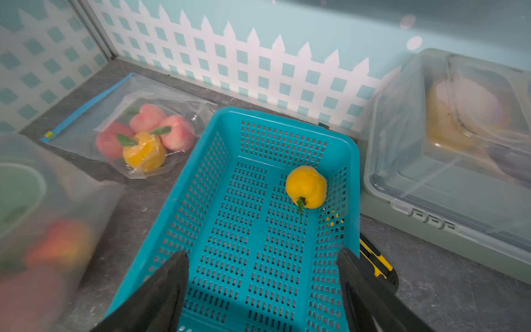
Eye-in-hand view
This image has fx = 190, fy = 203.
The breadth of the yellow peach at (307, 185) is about 3 in.
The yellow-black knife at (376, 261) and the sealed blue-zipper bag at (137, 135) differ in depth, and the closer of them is the yellow-black knife.
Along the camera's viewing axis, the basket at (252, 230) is 14 in out.
